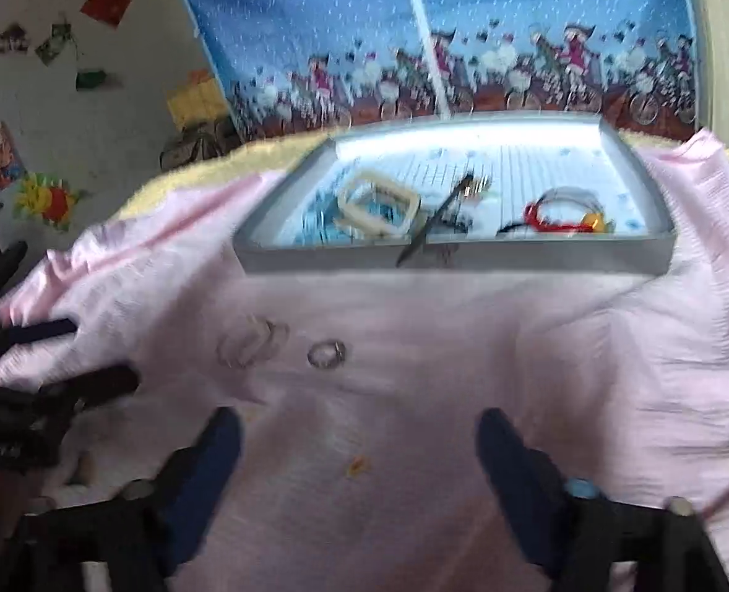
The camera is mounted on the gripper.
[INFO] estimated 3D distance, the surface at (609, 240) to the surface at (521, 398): 4.7 in
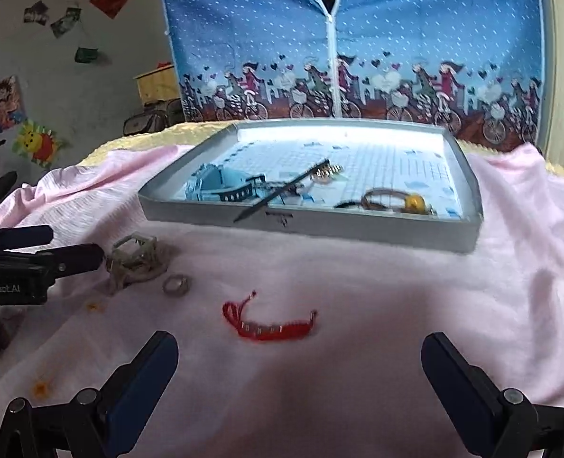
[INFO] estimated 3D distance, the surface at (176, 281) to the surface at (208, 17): 48.0 in
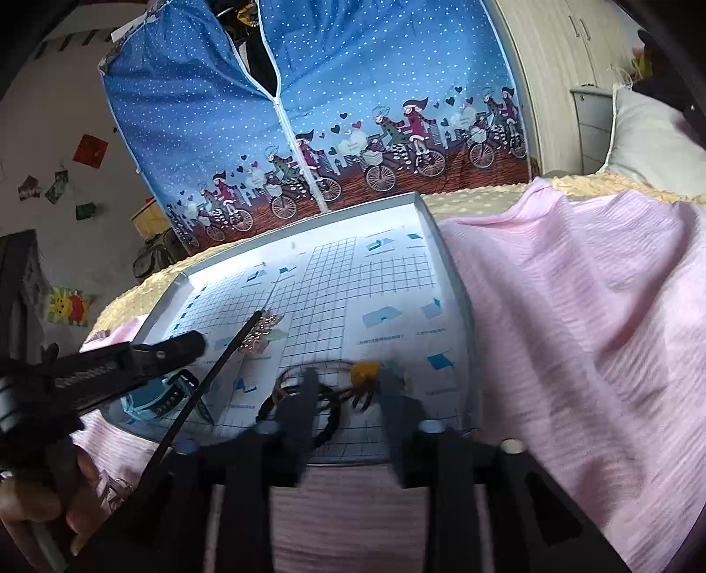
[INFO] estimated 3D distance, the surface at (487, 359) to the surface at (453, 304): 1.6 in
